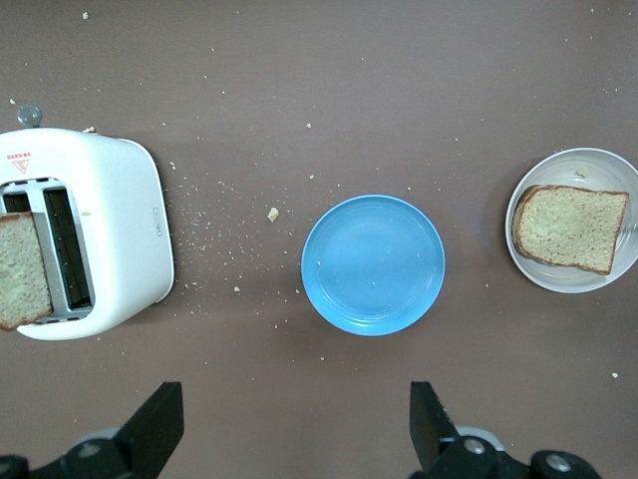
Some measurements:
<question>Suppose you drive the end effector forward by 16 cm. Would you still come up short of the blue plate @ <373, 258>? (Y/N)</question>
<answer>Y</answer>
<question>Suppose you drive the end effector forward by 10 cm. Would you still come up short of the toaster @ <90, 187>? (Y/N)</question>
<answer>Y</answer>
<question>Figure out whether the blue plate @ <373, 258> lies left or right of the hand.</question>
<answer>right</answer>
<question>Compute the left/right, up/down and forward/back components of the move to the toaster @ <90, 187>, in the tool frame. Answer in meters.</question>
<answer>left 0.223 m, up 0.099 m and forward 0.230 m</answer>
